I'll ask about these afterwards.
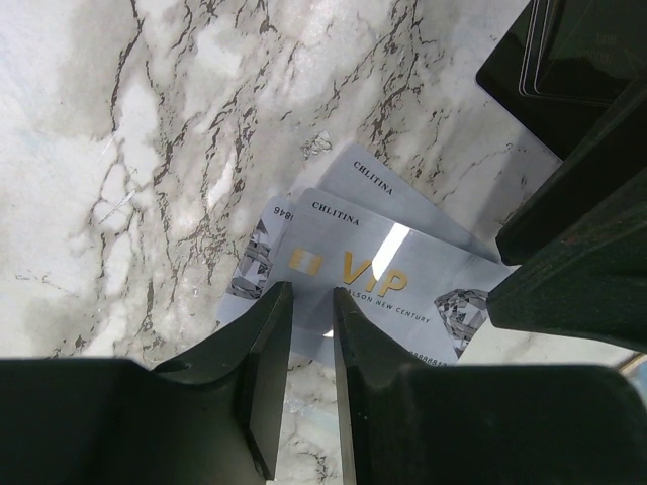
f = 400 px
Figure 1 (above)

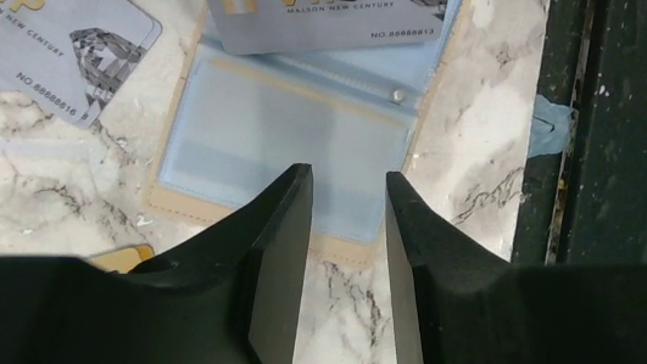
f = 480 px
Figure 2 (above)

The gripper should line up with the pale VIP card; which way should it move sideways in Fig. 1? right
